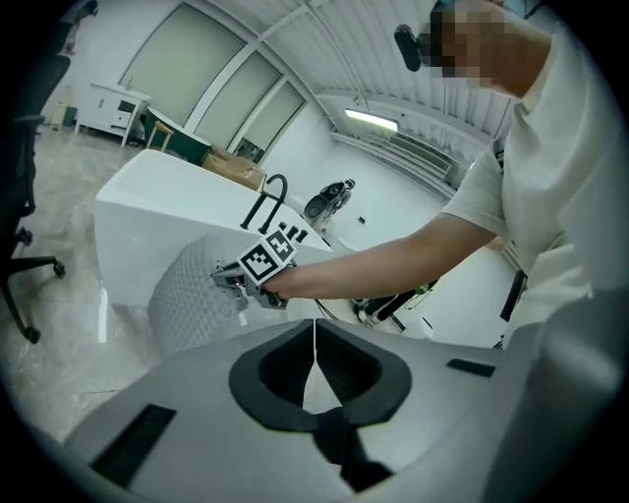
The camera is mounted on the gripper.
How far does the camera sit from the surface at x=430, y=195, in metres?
roughly 2.456 m
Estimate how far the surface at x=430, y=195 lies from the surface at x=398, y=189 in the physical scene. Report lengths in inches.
roughly 27.2 in
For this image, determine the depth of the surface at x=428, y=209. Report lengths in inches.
roughly 97.2 in
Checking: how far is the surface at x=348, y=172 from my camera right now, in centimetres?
roughly 354.3 cm
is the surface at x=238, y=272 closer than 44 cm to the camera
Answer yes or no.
yes
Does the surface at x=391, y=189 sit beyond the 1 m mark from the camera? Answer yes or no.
yes
